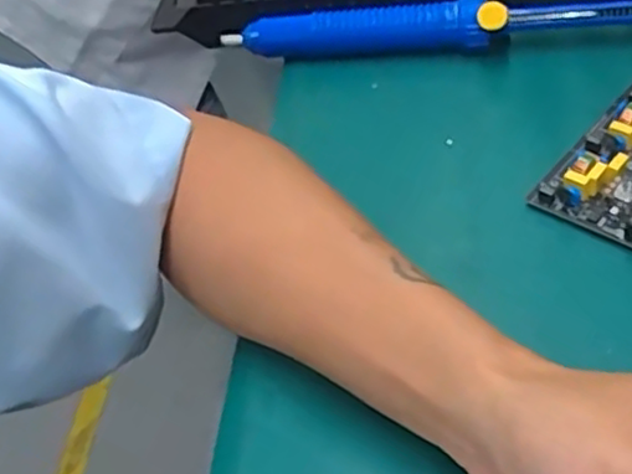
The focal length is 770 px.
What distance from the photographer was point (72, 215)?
1.101 feet

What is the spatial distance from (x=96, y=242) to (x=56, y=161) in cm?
3.5

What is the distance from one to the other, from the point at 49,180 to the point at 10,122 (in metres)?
0.026

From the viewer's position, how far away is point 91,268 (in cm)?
34.0

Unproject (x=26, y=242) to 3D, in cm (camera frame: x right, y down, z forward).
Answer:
(-11.2, 0.4, 32.0)

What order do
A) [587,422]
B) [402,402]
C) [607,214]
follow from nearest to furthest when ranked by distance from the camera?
[587,422] < [402,402] < [607,214]

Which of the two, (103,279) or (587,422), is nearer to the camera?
(587,422)

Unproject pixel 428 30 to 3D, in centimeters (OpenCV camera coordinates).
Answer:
(7.4, -13.1, 50.8)

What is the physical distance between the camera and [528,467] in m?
0.229

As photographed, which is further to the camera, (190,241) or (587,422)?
(190,241)

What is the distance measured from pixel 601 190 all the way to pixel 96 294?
249 mm

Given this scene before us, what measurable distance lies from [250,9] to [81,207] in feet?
0.836

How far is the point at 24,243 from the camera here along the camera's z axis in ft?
1.047

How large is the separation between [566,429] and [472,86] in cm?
31.7

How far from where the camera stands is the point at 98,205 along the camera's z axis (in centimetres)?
34.2

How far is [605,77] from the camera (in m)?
0.465

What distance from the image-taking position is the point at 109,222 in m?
0.342

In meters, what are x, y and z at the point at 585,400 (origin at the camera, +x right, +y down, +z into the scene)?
(0.084, 0.051, 0.227)

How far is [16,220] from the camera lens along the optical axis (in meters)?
0.319

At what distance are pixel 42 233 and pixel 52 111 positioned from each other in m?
0.052

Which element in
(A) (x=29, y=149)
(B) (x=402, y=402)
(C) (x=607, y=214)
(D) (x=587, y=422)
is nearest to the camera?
(D) (x=587, y=422)

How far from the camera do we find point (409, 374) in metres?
0.280
